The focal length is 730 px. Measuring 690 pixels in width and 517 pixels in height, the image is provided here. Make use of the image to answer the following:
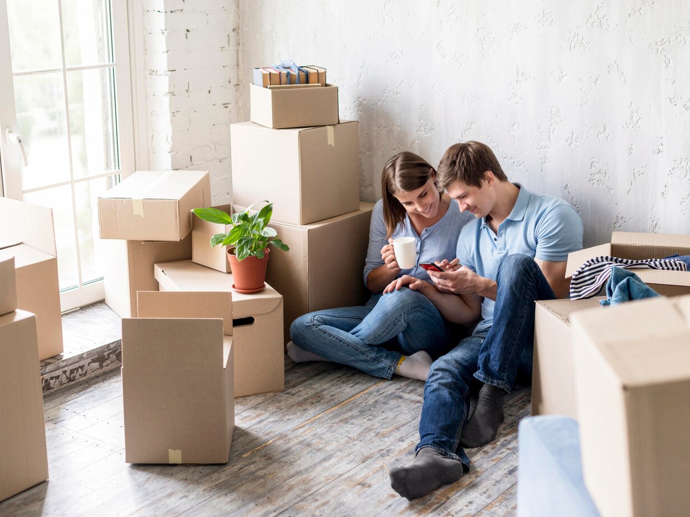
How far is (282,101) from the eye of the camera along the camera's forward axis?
106 inches

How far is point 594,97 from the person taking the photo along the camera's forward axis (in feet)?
7.91

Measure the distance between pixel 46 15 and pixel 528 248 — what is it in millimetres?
2037

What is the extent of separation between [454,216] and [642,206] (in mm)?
635

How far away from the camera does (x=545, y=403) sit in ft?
6.90

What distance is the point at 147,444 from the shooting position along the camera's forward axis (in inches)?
80.0

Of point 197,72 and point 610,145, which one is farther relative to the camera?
point 197,72

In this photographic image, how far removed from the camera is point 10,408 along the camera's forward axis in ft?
6.03

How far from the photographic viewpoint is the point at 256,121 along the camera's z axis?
2864 millimetres

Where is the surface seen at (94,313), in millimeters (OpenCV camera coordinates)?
(-1047, 230, 3035)

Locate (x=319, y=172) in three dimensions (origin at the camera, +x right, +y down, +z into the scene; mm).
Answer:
(-98, -331, 2771)

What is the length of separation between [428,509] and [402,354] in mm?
824

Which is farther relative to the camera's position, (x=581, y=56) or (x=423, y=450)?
(x=581, y=56)

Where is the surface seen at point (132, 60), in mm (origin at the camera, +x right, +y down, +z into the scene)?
(-923, -862, 3153)

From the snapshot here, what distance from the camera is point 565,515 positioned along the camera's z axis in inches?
44.4

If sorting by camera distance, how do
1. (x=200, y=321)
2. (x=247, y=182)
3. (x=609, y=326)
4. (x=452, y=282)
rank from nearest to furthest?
(x=609, y=326), (x=200, y=321), (x=452, y=282), (x=247, y=182)

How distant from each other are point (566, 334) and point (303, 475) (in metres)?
0.81

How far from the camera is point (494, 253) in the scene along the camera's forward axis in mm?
2467

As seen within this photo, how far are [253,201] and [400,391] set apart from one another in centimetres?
97

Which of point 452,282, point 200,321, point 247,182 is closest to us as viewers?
point 200,321

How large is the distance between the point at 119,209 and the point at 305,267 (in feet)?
2.31

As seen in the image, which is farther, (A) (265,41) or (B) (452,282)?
(A) (265,41)

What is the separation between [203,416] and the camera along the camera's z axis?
200cm
